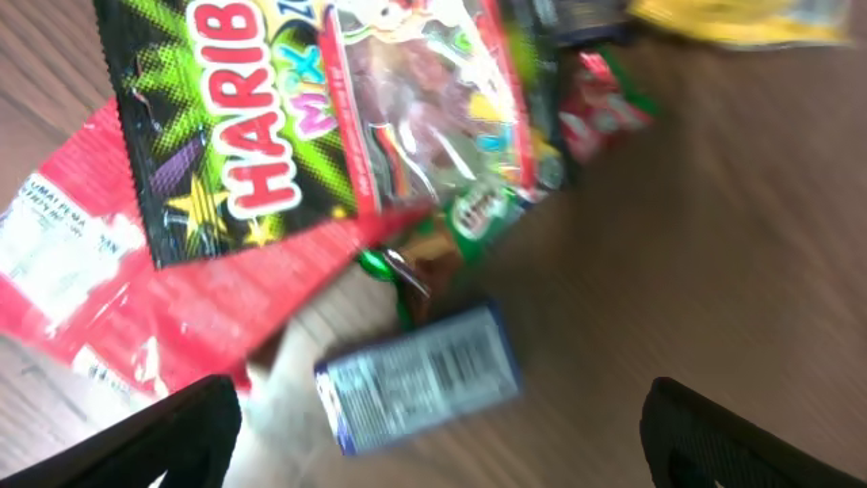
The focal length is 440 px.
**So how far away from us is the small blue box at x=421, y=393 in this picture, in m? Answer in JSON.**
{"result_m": 0.172}

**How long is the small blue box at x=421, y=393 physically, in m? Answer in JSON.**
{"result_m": 0.076}

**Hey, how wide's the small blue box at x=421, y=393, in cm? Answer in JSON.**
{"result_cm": 3.8}

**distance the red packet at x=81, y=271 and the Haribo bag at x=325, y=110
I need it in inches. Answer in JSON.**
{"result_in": 3.6}

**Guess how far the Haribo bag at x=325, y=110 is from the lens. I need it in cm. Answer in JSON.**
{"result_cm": 15.4}

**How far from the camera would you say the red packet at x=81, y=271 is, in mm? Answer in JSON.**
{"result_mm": 135}

